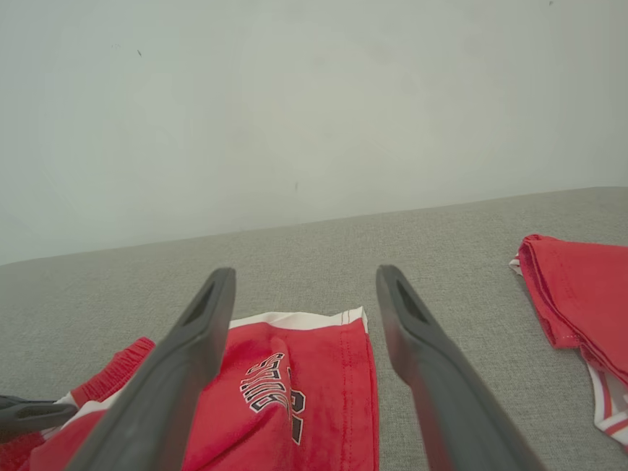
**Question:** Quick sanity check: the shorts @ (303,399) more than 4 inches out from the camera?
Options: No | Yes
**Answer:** Yes

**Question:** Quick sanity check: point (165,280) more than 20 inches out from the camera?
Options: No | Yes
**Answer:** No

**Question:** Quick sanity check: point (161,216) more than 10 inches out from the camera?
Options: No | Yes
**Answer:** Yes

